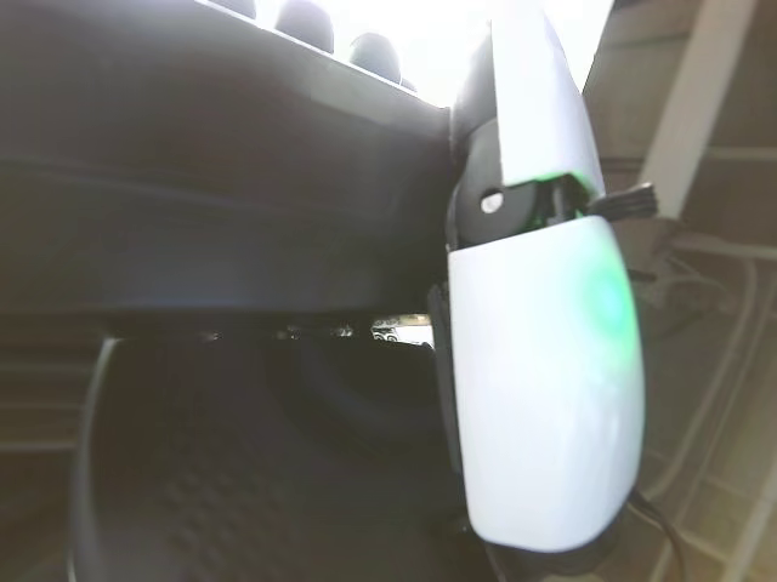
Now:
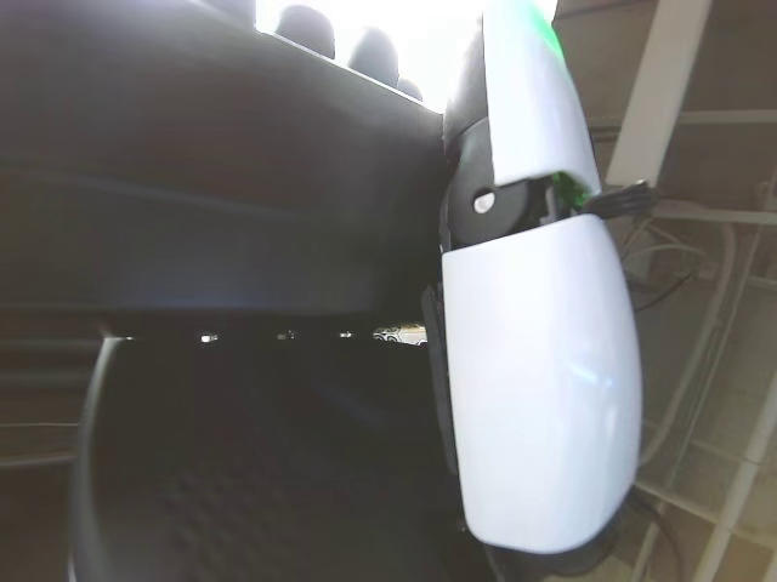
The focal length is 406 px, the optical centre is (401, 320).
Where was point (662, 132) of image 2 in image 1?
[686, 165]
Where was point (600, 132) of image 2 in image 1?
[624, 163]
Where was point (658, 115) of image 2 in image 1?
[683, 149]
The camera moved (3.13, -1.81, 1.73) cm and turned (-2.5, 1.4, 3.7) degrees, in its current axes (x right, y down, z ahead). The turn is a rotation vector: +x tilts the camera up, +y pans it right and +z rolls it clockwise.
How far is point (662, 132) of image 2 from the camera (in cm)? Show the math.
Match in image 1: (686, 165)
Lens distortion: too large to triangulate
Depth by eye ≈ 167.1 cm
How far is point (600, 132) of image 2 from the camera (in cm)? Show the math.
Match in image 1: (624, 163)
Lens distortion: small
Without the rotation = (624, 163) rotated by (2.5, -1.4, -3.7) degrees = (604, 131)
Disparity in x = 604 - 600 = 4 px, too small to triangulate
Depth by eye ≈ 180.0 cm
